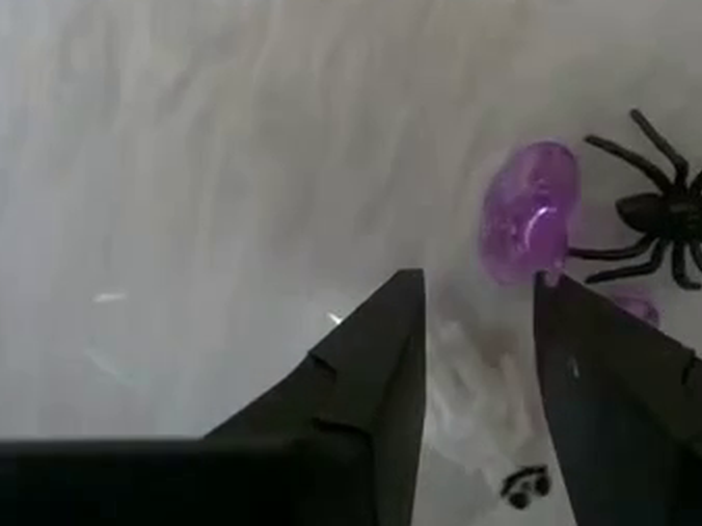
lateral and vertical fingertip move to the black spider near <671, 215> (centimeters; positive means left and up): [-3.1, 1.3]
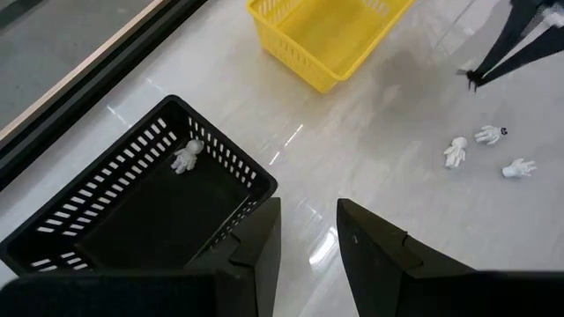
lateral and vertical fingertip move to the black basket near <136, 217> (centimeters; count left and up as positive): [13.8, -7.3]
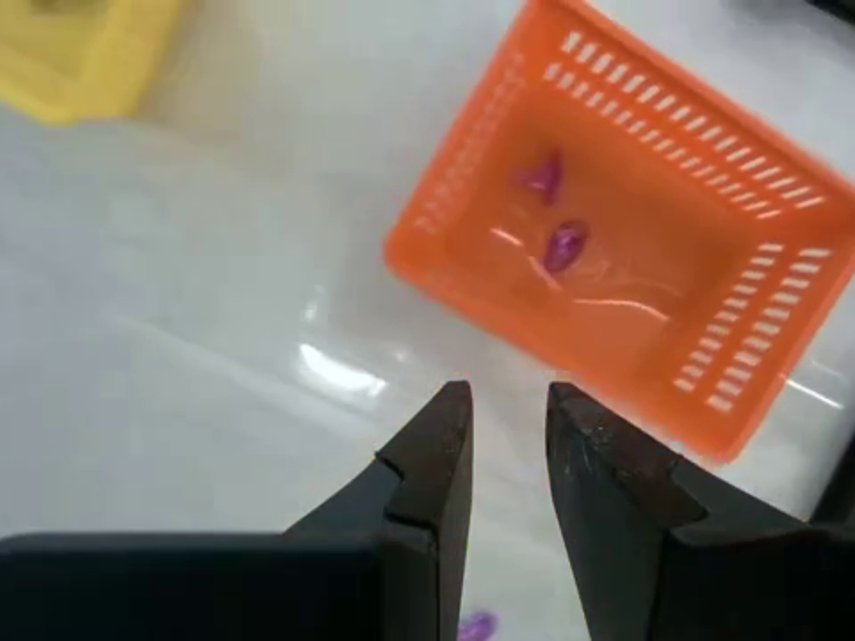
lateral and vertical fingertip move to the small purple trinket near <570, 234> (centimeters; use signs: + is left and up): [-3.6, 0.1]
